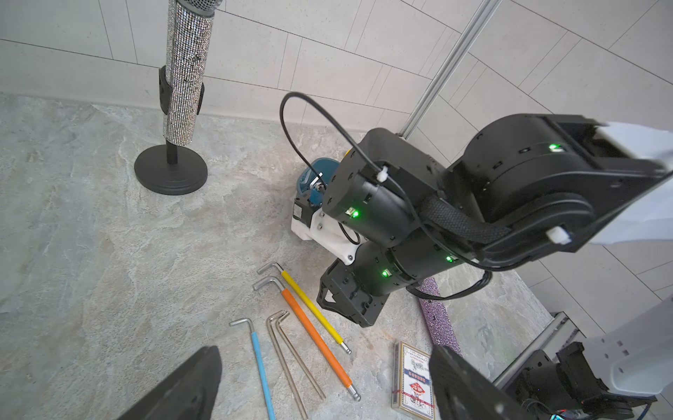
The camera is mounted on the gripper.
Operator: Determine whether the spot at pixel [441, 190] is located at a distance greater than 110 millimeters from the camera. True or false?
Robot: True.
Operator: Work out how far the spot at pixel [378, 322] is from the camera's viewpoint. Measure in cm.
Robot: The camera is 38.8 centimeters from the spot at pixel [378, 322].
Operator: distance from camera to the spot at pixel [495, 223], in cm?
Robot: Looks like 15.1 centimeters.
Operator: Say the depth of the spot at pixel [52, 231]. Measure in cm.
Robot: Looks like 29.9 centimeters.
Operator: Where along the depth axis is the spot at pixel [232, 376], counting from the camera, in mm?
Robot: I'd say 279 millimeters.
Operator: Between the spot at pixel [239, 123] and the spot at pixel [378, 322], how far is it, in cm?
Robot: About 50.7 centimeters.
